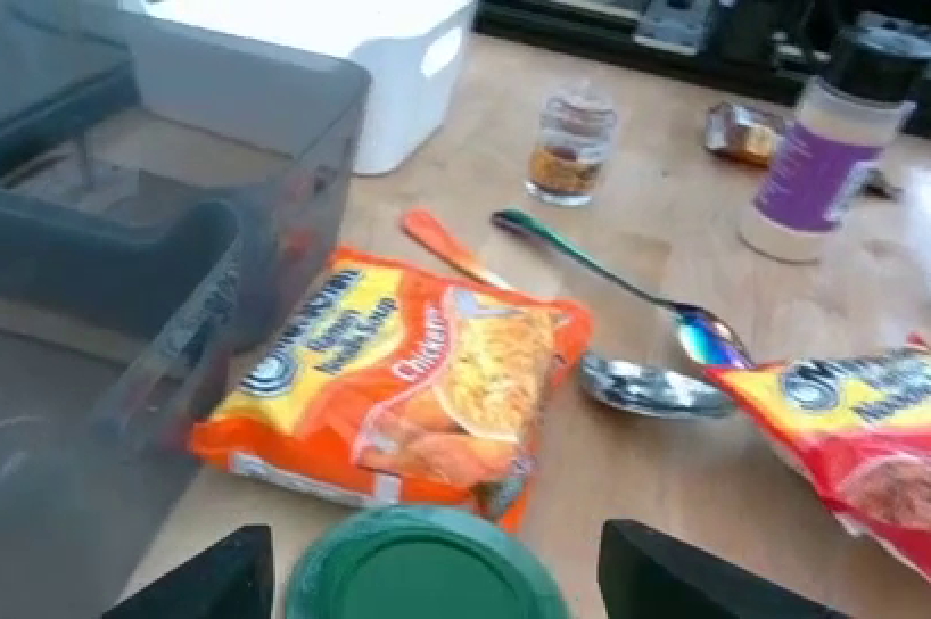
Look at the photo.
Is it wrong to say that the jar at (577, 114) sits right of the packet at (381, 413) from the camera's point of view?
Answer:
No
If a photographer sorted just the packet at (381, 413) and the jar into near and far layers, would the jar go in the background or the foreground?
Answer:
The background
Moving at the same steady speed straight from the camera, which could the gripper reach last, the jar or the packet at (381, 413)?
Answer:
The jar
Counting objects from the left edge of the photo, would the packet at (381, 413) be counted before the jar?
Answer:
Yes
